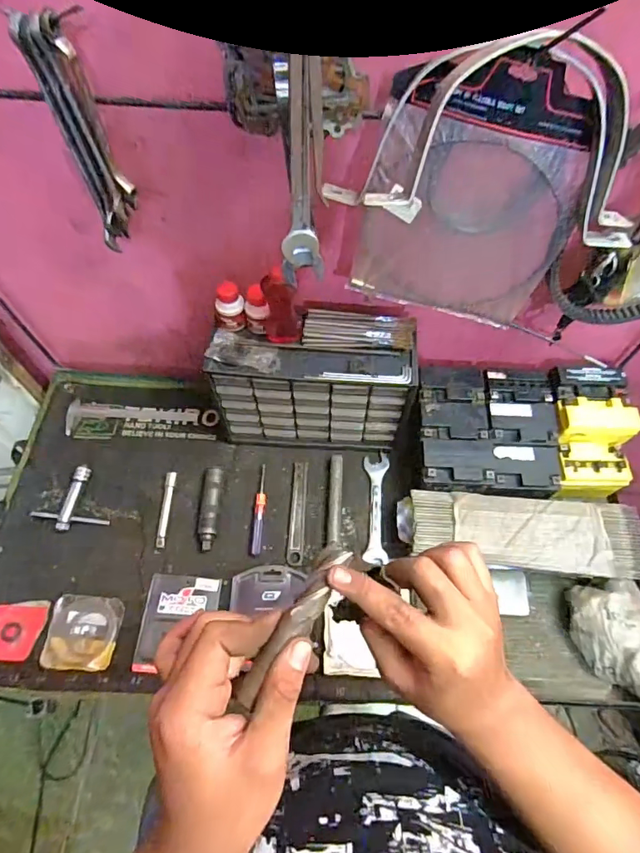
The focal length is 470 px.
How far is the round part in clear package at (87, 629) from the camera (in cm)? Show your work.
Edge pixels: (40, 665), (121, 602)
Real size across the view ~ 14.5 cm
Size in pixels = sqrt((121 - 40)**2 + (665 - 602)**2) = 103 px
Depth = focal length * real size / size in pixels = 470 * 14.5 / 103 = 66.2 cm
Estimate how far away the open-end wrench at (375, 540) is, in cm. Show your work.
Edge pixels: (376, 456), (375, 565)
Real size across the view ~ 18.1 cm
Size in pixels = sqrt((376 - 375)**2 + (565 - 456)**2) = 109 px
Depth = focal length * real size / size in pixels = 470 * 18.1 / 109 = 78.0 cm
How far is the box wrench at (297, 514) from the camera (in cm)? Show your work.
Edge pixels: (302, 462), (293, 566)
Real size across the view ~ 17.0 cm
Size in pixels = sqrt((302 - 293)**2 + (566 - 462)**2) = 104 px
Depth = focal length * real size / size in pixels = 470 * 17.0 / 104 = 76.8 cm
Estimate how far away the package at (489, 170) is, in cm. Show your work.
Edge pixels: (528, 47), (460, 316)
Real size across the view ~ 29.1 cm
Size in pixels = sqrt((528 - 460)**2 + (316 - 47)**2) = 277 px
Depth = focal length * real size / size in pixels = 470 * 29.1 / 277 = 49.4 cm
